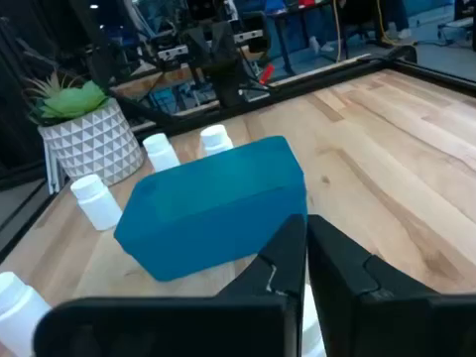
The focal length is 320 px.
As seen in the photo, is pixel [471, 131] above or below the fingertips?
Above
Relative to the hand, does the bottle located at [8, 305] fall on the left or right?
Left
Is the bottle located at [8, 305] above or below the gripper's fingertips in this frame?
Below
